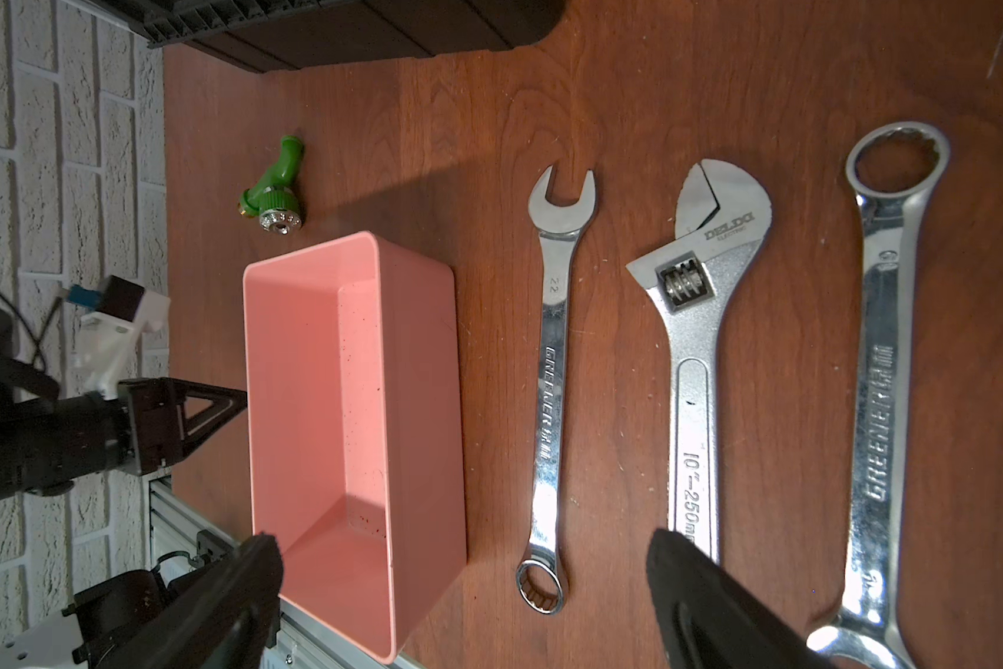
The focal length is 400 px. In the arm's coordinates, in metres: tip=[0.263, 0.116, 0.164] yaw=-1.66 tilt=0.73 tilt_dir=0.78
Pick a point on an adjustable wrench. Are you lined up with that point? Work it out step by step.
Adjustable wrench: pixel (687, 275)
Going straight down, the gripper lands at: (631, 429)
Error right in the picture ≈ 0.028 m
Error up in the picture ≈ 0.077 m
Picture right, in the arm's axes = (cos(yaw), sin(yaw)) = (cos(-1.66), sin(-1.66)) = (-0.089, -0.996)
Picture up, in the arm's axes = (-sin(yaw), cos(yaw)) = (0.996, -0.089)
Move = error right × picture right + error up × picture up = 0.028 × (-0.089, -0.996) + 0.077 × (0.996, -0.089) = (0.074, -0.035) m
Target = tip + move = (0.263, 0.116) + (0.074, -0.035) = (0.337, 0.081) m
Distance to move = √(0.074² + (-0.035)²) = 0.082 m
Lined up (within 0.02 m)? 0.082 ≥ 0.02, so no
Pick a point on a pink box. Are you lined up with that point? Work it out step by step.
Pink box: pixel (358, 499)
Going straight down, the gripper lands at: (631, 429)
Error right in the picture ≈ -0.234 m
Error up in the picture ≈ -0.092 m
Picture right, in the arm's axes = (cos(yaw), sin(yaw)) = (cos(-1.66), sin(-1.66)) = (-0.089, -0.996)
Picture up, in the arm's axes = (-sin(yaw), cos(yaw)) = (0.996, -0.089)
Move = error right × picture right + error up × picture up = -0.234 × (-0.089, -0.996) + (-0.092) × (0.996, -0.089) = (-0.071, 0.241) m
Target = tip + move = (0.263, 0.116) + (-0.071, 0.241) = (0.192, 0.357) m
Distance to move = √((-0.071)² + 0.241²) = 0.251 m
Lined up (within 0.02 m)? 0.251 ≥ 0.02, so no
